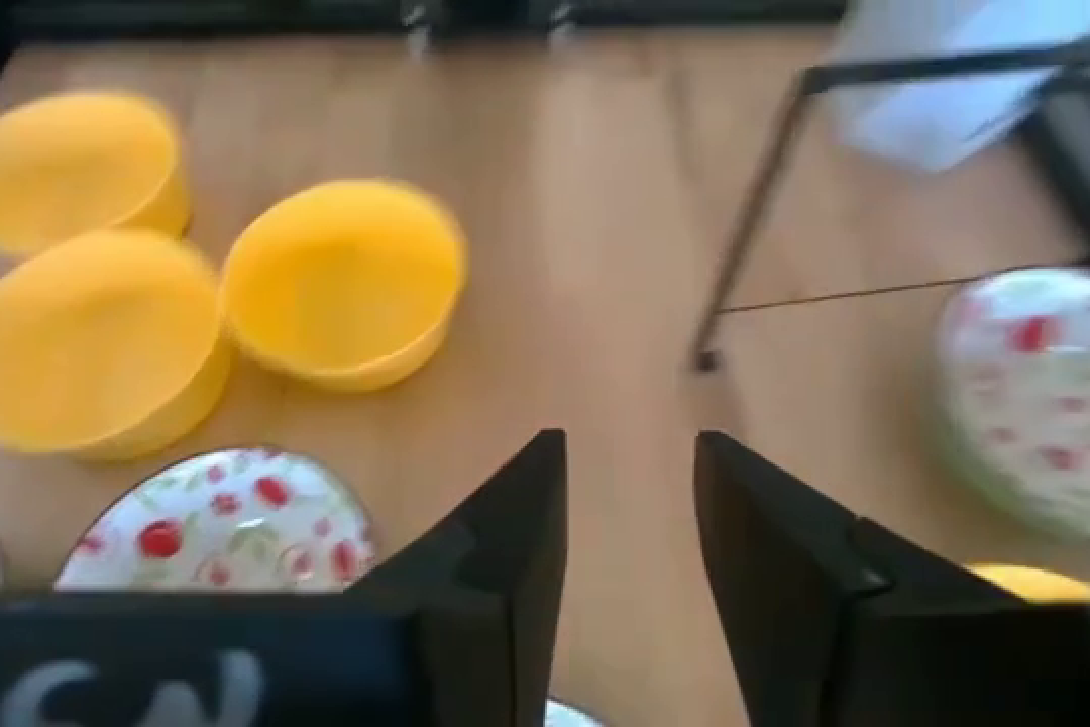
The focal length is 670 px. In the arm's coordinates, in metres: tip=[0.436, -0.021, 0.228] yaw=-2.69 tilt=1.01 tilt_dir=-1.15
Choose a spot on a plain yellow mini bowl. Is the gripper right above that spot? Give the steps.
Plain yellow mini bowl: at (69, 170)
Going straight down, the gripper lands at: (571, 707)
Error right in the picture: about -0.301 m
Error up in the picture: about 0.277 m
Picture right, in the arm's axes = (cos(yaw), sin(yaw)) = (cos(-2.69), sin(-2.69)) = (-0.900, -0.436)
Picture up, in the arm's axes = (-sin(yaw), cos(yaw)) = (0.436, -0.900)
Move = error right * picture right + error up * picture up = -0.301 * (-0.900, -0.436) + 0.277 * (0.436, -0.900) = (0.392, -0.118) m
Target = tip + move = (0.436, -0.021) + (0.392, -0.118) = (0.828, -0.139) m
Length of the move = sqrt(0.392^2 + (-0.118)^2) = 0.409 m
Lined up (within 0.02 m)? 0.409 >= 0.02, so no
